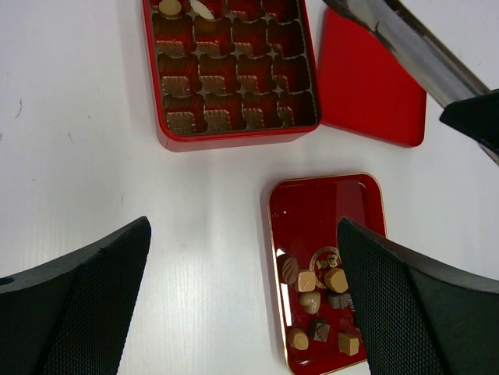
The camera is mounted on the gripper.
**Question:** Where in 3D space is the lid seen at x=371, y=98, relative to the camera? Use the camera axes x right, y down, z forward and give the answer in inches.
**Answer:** [7.0, -5.2, 17.5]

